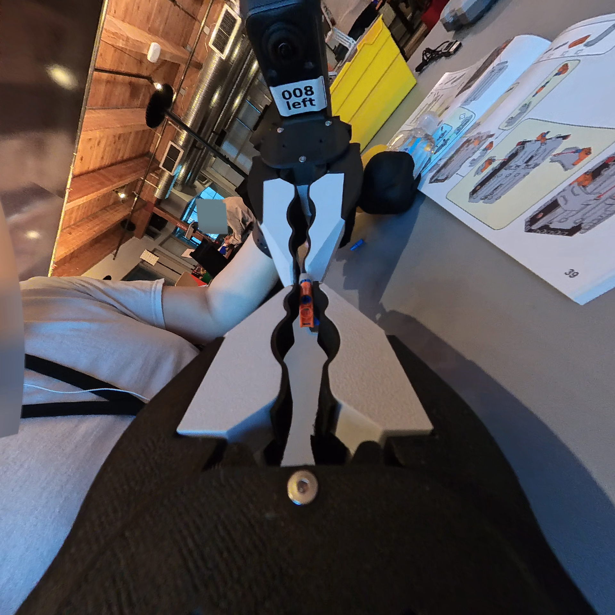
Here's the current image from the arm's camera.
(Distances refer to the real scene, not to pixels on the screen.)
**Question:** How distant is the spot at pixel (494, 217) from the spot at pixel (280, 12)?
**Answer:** 0.16 meters

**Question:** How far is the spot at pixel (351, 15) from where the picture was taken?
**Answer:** 2.82 meters

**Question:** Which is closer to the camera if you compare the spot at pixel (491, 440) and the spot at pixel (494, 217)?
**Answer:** the spot at pixel (491, 440)

